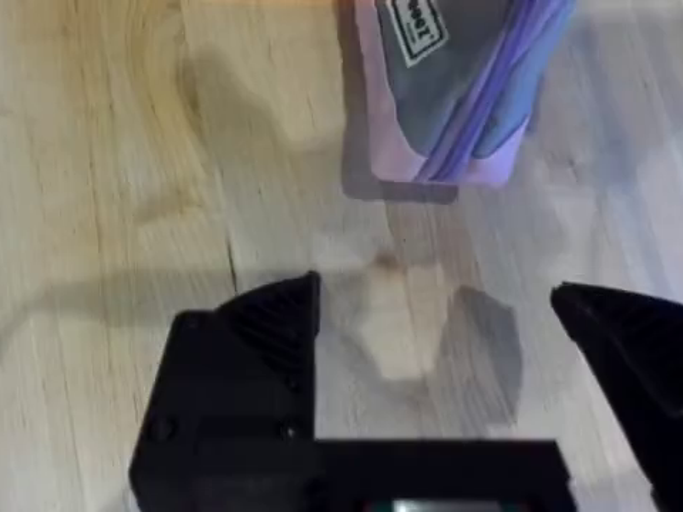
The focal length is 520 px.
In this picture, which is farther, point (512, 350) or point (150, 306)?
point (512, 350)

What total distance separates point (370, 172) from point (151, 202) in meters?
0.123

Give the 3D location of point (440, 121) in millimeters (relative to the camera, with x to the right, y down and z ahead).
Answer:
(43, -58, 227)

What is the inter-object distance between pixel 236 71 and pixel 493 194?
0.540 ft

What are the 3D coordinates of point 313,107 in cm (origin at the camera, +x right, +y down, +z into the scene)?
(-1.6, -8.6, 30.0)

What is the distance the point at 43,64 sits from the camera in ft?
0.919

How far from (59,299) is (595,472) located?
0.303 m

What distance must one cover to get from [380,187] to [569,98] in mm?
135

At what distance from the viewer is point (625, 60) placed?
0.338 m

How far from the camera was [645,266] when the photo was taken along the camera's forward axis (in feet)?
1.035

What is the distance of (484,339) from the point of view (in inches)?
11.52

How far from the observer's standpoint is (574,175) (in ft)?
1.044

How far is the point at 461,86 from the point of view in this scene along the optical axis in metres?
0.216

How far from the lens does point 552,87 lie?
12.86 inches

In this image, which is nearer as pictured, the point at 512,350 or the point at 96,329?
the point at 96,329

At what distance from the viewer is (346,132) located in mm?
301

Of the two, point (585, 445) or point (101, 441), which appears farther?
point (585, 445)

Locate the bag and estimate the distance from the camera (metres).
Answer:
[454, 98], 0.220 metres
